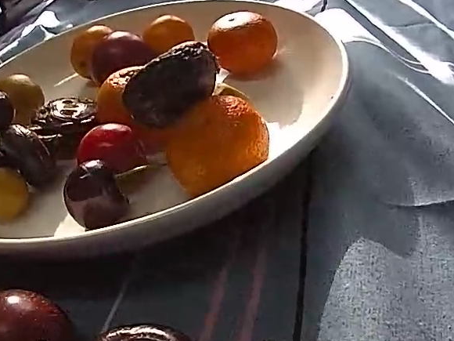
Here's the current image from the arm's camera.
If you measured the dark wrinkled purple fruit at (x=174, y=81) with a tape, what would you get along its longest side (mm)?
Around 45 mm
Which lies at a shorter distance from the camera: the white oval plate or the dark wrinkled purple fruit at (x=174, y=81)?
The dark wrinkled purple fruit
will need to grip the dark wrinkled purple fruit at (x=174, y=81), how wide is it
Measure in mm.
Around 26 mm
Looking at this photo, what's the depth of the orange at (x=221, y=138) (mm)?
Around 189 mm
